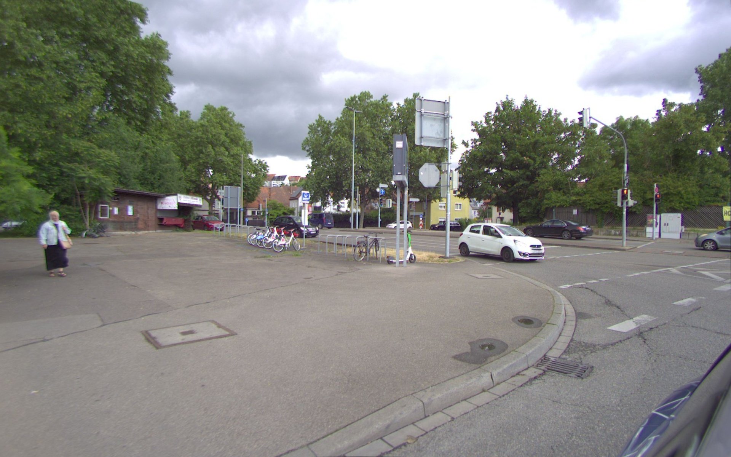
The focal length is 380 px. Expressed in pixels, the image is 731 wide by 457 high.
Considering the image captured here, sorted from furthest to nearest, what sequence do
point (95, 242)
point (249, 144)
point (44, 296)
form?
point (249, 144) → point (95, 242) → point (44, 296)

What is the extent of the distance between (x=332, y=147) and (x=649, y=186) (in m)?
36.6

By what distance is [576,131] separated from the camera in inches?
1435

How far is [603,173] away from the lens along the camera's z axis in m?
33.5

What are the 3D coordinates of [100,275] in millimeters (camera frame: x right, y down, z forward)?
(-6504, 1232, 9460)

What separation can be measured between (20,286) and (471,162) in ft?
144

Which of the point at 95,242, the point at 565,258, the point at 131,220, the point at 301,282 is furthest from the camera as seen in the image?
the point at 131,220

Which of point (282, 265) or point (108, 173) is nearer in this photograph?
point (282, 265)

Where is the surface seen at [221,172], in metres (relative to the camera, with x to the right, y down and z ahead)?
(-21.33, -7.56, 57.92)

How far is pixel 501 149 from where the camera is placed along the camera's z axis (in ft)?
165

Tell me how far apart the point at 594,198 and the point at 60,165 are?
127 feet

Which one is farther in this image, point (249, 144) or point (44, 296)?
point (249, 144)

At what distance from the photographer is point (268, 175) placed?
231 ft

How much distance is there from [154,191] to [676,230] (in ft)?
133

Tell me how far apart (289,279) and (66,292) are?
14.7 feet

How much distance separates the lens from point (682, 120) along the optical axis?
2845 cm

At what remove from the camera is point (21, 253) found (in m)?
14.4

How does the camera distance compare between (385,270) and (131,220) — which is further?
(131,220)

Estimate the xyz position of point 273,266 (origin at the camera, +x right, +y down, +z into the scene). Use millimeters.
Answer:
(-2838, 1308, 12286)

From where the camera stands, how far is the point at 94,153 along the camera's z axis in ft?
69.8

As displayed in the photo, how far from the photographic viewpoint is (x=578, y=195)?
3378 centimetres

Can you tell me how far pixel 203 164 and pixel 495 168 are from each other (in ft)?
139

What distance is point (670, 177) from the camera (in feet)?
96.2
